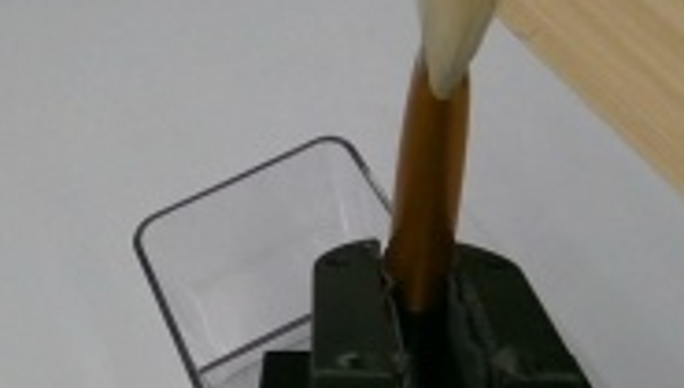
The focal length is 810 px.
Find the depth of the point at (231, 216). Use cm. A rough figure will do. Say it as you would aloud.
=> Twenty-one centimetres.
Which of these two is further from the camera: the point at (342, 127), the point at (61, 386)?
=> The point at (342, 127).
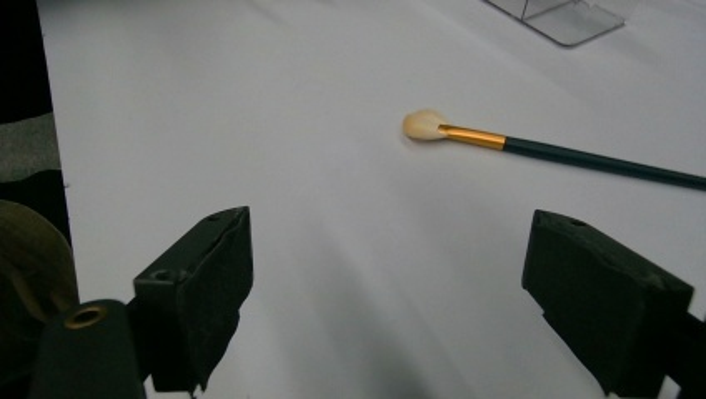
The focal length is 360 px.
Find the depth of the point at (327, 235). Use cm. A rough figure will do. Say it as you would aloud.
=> Seventeen centimetres.
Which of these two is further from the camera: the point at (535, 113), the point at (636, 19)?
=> The point at (636, 19).
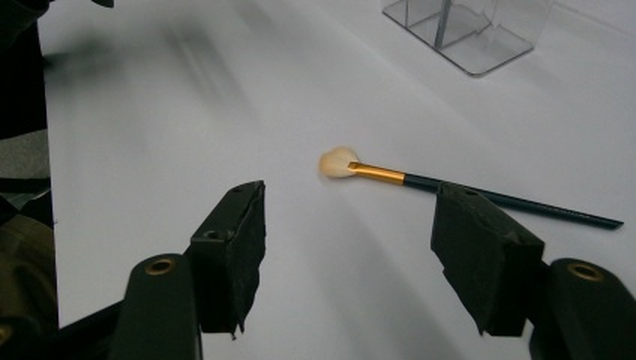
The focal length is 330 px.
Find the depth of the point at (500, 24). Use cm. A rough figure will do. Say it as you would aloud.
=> Twenty-six centimetres.
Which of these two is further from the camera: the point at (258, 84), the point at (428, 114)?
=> The point at (258, 84).
